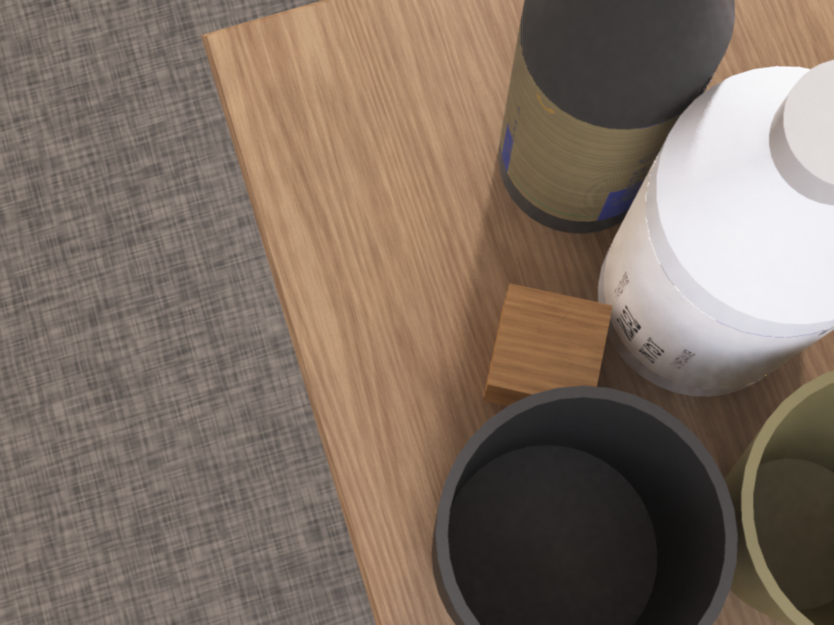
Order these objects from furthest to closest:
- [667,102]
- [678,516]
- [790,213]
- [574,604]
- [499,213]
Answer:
1. [499,213]
2. [574,604]
3. [678,516]
4. [667,102]
5. [790,213]

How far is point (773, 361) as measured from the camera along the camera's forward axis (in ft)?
1.31

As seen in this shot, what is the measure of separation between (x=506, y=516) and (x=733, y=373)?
0.09 metres

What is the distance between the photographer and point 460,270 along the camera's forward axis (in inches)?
18.39

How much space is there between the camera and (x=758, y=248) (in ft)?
1.09

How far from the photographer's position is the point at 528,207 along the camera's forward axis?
1.518ft

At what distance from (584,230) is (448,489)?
5.79 inches

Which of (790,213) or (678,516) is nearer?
(790,213)

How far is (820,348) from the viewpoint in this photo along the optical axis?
461mm

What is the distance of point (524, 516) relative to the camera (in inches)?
17.54

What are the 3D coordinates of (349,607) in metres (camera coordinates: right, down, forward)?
(-0.059, 0.257, 1.207)

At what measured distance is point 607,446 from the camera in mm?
422

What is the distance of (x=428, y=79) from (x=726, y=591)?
0.22m

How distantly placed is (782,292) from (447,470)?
0.15 meters

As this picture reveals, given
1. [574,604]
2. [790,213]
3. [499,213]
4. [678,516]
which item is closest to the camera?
[790,213]

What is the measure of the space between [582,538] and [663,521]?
1.20 inches

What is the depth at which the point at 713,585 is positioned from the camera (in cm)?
34.8

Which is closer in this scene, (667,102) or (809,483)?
(667,102)

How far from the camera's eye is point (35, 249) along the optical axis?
1277mm

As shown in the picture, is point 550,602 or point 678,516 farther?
point 550,602

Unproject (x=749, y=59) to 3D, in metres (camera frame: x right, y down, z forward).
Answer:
(0.116, -0.089, 0.484)

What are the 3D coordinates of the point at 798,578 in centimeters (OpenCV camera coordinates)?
(12.2, 8.5, 44.1)

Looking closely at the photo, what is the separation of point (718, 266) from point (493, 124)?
0.16 metres
